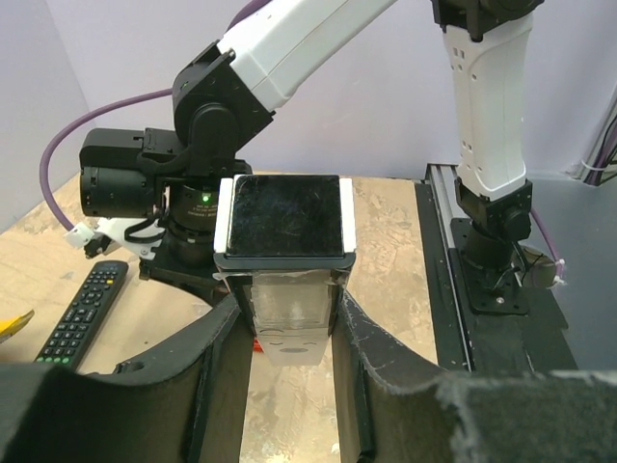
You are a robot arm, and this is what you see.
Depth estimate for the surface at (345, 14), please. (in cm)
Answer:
Estimated at 27.2 centimeters.
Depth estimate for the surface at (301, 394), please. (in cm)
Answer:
Estimated at 40.4 centimeters.
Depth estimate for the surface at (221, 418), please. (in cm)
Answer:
Estimated at 9.0 centimeters.
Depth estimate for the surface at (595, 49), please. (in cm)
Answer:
Estimated at 61.2 centimeters.
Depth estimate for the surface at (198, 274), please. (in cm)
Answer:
Estimated at 37.1 centimeters.
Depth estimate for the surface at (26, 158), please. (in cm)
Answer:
Estimated at 67.2 centimeters.
